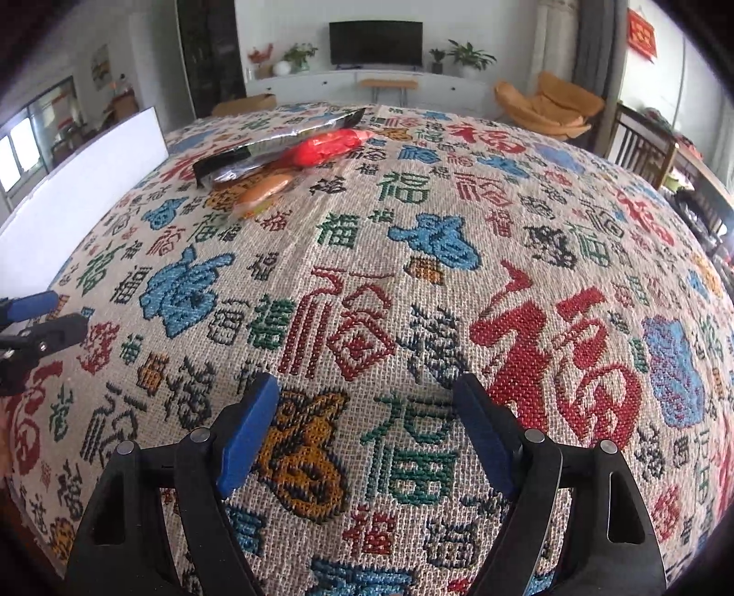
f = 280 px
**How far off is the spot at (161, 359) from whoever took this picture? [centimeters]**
12.4 cm

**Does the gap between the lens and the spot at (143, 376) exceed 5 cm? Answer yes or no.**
Yes

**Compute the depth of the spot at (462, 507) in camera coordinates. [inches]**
3.2 in

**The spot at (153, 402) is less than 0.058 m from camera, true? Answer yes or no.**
No

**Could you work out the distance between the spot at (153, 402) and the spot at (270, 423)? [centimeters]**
6.8 cm

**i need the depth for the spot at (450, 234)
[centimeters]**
18.1 cm

